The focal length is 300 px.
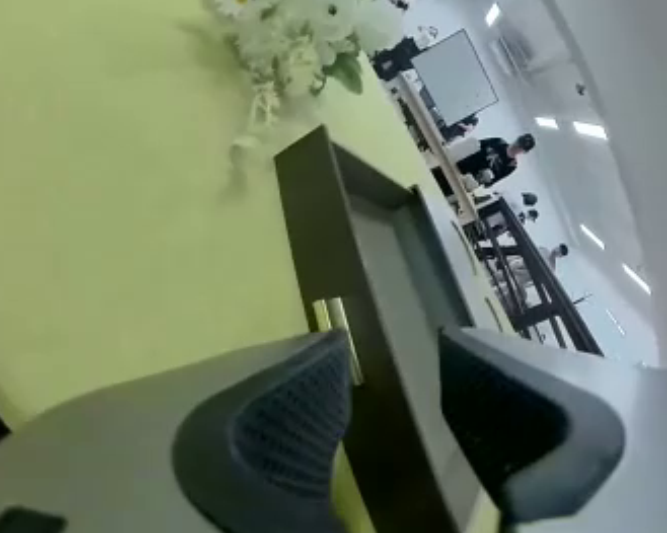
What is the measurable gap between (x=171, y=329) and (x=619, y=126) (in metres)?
2.986

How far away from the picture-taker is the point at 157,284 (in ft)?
0.335

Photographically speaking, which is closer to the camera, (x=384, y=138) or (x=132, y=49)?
(x=132, y=49)

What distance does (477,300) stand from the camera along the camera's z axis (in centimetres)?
30.1

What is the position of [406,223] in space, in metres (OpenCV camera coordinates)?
(0.073, -0.041, 0.300)

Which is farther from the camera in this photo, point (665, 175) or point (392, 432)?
point (665, 175)

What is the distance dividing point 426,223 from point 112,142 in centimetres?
25.7

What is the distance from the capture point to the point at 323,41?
16.2 centimetres

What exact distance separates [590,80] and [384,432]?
2.849 m

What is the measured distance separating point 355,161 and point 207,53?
0.392ft

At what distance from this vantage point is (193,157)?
5.12 inches

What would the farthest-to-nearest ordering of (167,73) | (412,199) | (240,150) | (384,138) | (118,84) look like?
(384,138)
(412,199)
(240,150)
(167,73)
(118,84)

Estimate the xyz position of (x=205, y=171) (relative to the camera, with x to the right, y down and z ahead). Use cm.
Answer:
(-6.0, -4.1, 13.4)

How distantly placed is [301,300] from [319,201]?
0.169 ft

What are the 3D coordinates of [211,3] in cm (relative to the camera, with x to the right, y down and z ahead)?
(-9.9, -18.2, 16.8)

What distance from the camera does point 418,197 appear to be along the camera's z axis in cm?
28.7

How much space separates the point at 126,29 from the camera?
10.7cm

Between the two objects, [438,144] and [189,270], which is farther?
[438,144]

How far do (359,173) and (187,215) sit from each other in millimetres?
138

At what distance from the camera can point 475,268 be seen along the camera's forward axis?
39.0cm

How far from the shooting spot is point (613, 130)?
1.669m

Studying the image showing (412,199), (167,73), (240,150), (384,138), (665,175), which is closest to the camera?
(167,73)

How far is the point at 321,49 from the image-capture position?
17.4 centimetres
